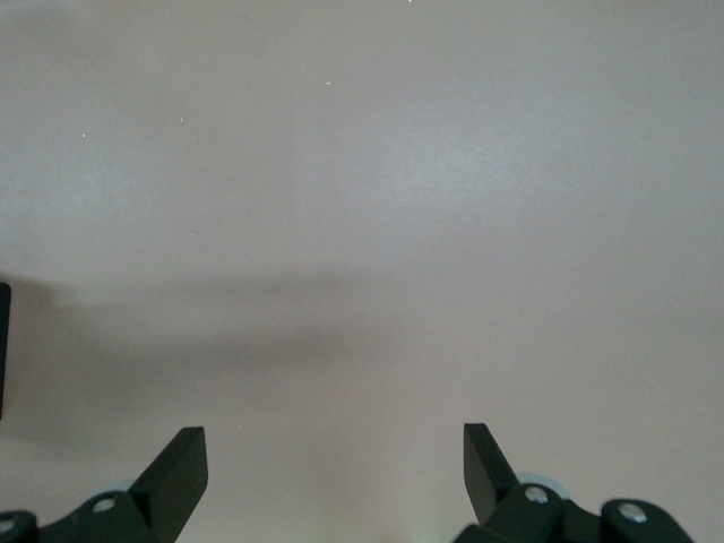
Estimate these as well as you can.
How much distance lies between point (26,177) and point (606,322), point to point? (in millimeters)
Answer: Around 838 millimeters
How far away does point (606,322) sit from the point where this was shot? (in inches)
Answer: Around 23.8 inches
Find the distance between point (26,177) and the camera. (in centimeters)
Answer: Around 61.0 centimeters
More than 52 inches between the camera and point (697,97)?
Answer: No
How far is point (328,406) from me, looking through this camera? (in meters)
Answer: Around 0.640 meters
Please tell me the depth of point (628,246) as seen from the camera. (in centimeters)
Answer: Around 58.8 centimeters
